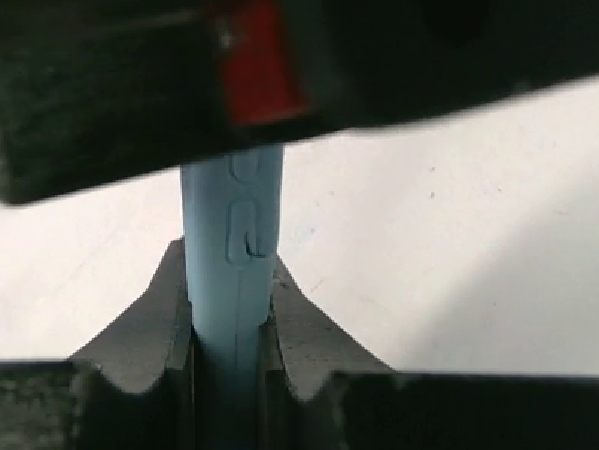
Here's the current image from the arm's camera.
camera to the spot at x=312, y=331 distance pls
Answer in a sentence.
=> Relative to the camera, the spot at x=312, y=331 sits at a depth of 9 cm.
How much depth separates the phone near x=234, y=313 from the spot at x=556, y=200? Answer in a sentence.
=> The depth of the spot at x=556, y=200 exceeds that of the phone near x=234, y=313 by 21 cm.
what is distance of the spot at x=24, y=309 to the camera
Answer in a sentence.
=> The camera sees the spot at x=24, y=309 at a depth of 50 cm.
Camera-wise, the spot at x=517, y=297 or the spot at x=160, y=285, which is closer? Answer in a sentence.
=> When the spot at x=517, y=297 and the spot at x=160, y=285 are compared by distance to the camera, the closer is the spot at x=160, y=285.
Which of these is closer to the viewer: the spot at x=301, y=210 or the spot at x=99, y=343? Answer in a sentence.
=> For the spot at x=301, y=210 versus the spot at x=99, y=343, closer to the camera is the spot at x=99, y=343.
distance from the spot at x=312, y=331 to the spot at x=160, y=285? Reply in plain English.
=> Straight-line distance, the spot at x=312, y=331 to the spot at x=160, y=285: 4 cm.
